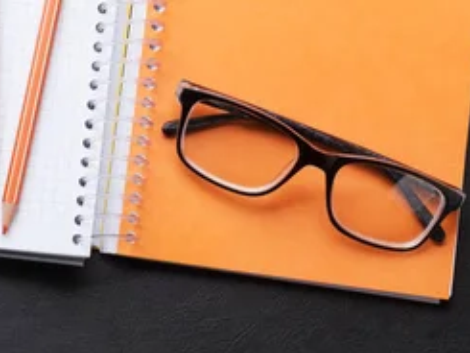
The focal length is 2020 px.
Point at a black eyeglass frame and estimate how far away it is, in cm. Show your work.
Location: (313, 158)
Edge pixels: (179, 100), (447, 215)
Apparent span = sqrt((447 - 179)**2 + (215 - 100)**2) = 292 px
True span ~ 12.7 cm
Distance from the camera = focal length * true span / apparent span = 2020 * 12.7 / 292 = 87.9 cm
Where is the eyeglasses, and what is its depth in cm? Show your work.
Location: (298, 146)
Edge pixels: (167, 123), (444, 219)
Apparent span = sqrt((444 - 167)**2 + (219 - 123)**2) = 293 px
True span ~ 12.9 cm
Distance from the camera = focal length * true span / apparent span = 2020 * 12.9 / 293 = 88.9 cm
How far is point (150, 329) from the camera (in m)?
0.893
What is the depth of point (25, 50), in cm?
88.2
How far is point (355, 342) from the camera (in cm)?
89.9
